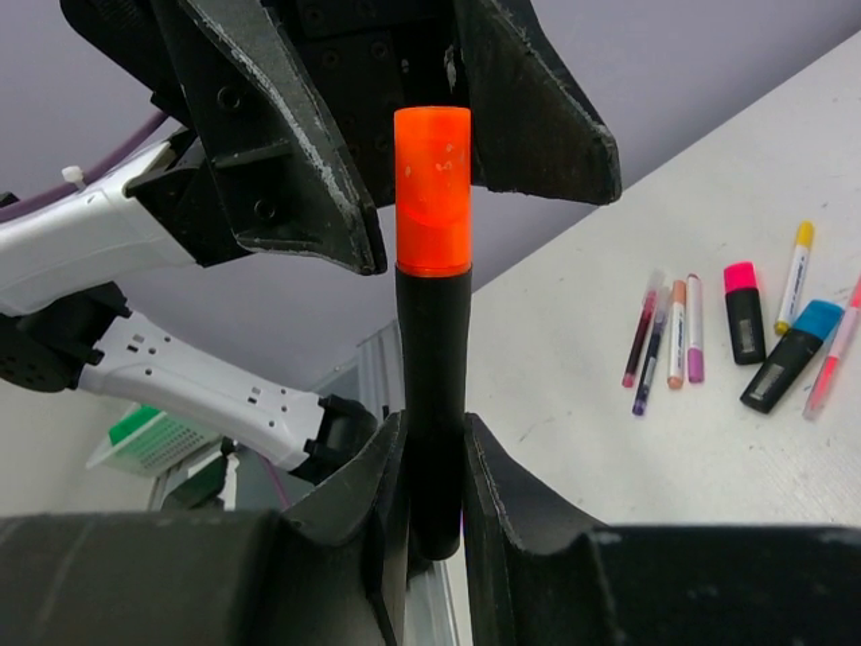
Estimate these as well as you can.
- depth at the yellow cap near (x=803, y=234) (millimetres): 478
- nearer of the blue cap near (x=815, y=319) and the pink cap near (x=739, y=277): blue cap
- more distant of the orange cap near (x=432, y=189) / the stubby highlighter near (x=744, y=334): stubby highlighter
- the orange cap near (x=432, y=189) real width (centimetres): 1.4
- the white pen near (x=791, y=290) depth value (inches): 17.8
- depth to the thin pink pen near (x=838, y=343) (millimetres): 409
